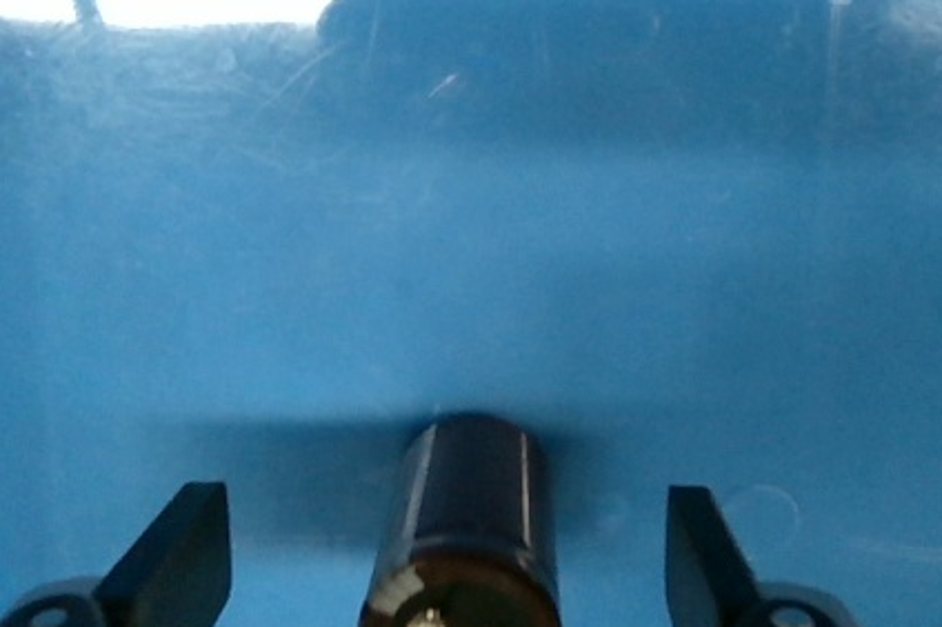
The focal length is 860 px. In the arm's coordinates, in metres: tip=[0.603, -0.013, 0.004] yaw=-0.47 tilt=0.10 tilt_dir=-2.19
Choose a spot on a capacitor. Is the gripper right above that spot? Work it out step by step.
Capacitor: at (467, 554)
Going straight down, the gripper lands at: (446, 544)
Error right in the image ~ 0.006 m
Error up in the image ~ 0.023 m
Image right, in the arm's axes = (cos(yaw), sin(yaw)) = (cos(-0.47), sin(-0.47)) = (0.892, -0.453)
Image up, in the arm's axes = (-sin(yaw), cos(yaw)) = (0.453, 0.892)
Move = error right * image right + error up * image up = 0.006 * (0.892, -0.453) + 0.023 * (0.453, 0.892) = (0.016, 0.018) m
Target = tip + move = (0.603, -0.013) + (0.016, 0.018) = (0.619, 0.005) m
Length of the move = sqrt(0.016**2 + 0.018**2) = 0.024 m
Lined up (within 0.02 m)? 0.024 >= 0.02, so no
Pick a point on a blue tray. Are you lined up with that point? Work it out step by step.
Blue tray: at (452, 10)
Going straight down, the gripper lands at: (446, 544)
Error right in the image ~ 0.003 m
Error up in the image ~ 0.099 m
Image right, in the arm's axes = (cos(yaw), sin(yaw)) = (cos(-0.47), sin(-0.47)) = (0.892, -0.453)
Image up, in the arm's axes = (-sin(yaw), cos(yaw)) = (0.453, 0.892)
Move = error right * image right + error up * image up = 0.003 * (0.892, -0.453) + 0.099 * (0.453, 0.892) = (0.048, 0.087) m
Target = tip + move = (0.603, -0.013) + (0.048, 0.087) = (0.651, 0.074) m
Length of the move = sqrt(0.048**2 + 0.087**2) = 0.099 m
Lined up (within 0.02 m)? 0.099 >= 0.02, so no
